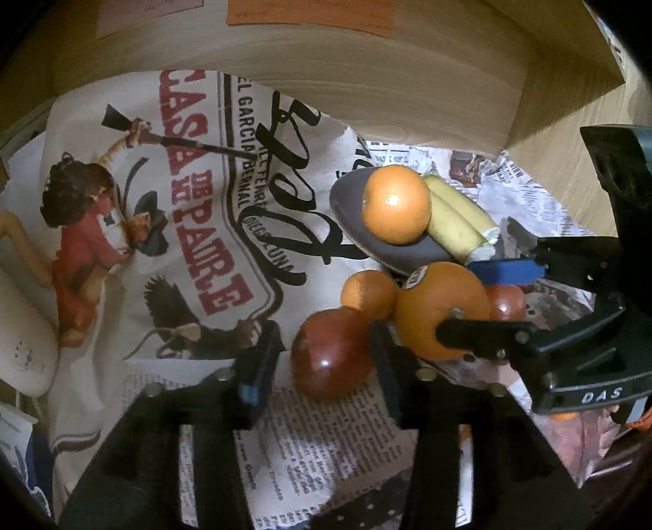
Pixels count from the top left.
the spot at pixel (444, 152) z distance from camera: 15 in
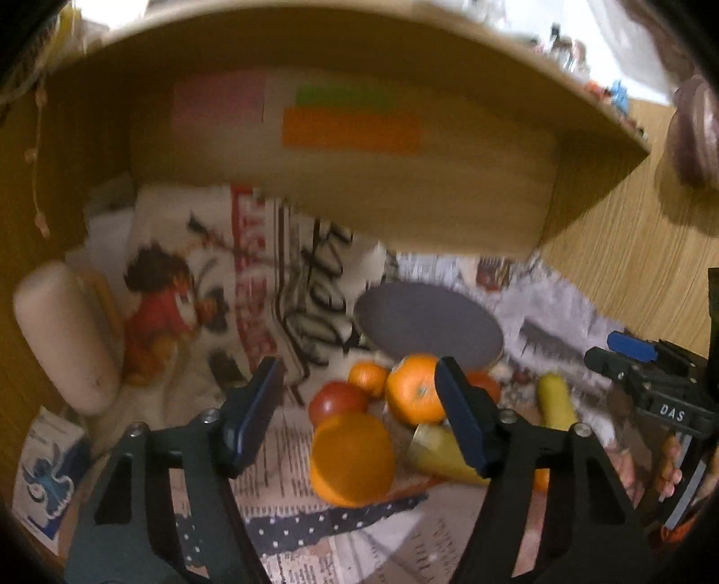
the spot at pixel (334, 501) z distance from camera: 5 in
